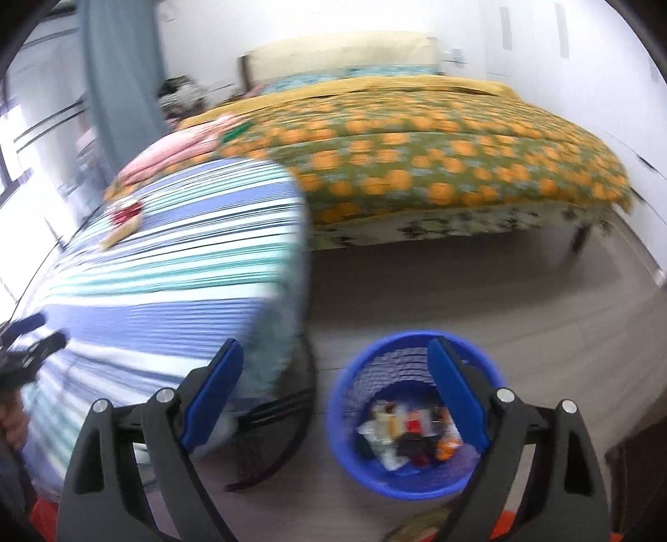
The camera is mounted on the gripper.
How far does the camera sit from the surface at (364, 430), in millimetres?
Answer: I'd say 441 millimetres.
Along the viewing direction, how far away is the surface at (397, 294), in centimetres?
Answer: It's 73.6 centimetres away.
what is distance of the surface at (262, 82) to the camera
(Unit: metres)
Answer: Somewhere near 1.706 metres.
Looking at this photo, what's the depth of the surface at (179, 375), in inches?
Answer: About 5.7 inches.
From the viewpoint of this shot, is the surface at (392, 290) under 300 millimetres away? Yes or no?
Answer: No
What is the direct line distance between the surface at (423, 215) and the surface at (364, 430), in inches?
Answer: 20.0 inches or so.
